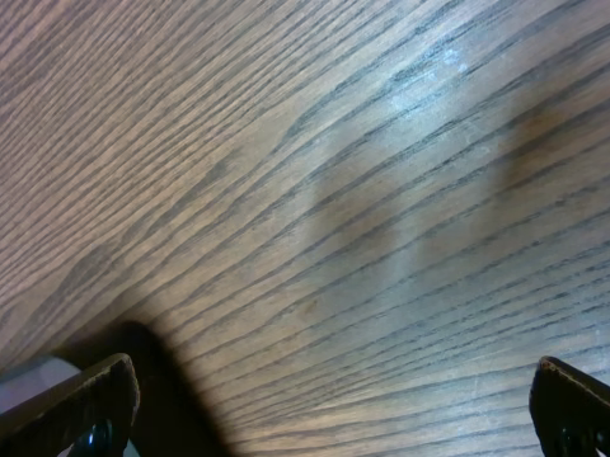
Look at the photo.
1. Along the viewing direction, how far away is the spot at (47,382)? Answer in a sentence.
The distance between the lens and the spot at (47,382) is 266 mm.
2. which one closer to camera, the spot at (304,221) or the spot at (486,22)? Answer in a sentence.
Of the spot at (304,221) and the spot at (486,22), the one in front from the camera's view is the spot at (486,22).
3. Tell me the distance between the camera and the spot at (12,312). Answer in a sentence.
The range from the camera to the spot at (12,312) is 265 mm.
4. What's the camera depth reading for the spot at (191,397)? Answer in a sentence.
The range from the camera to the spot at (191,397) is 224 mm.
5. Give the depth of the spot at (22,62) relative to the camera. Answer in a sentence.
The distance from the camera to the spot at (22,62) is 202 mm.
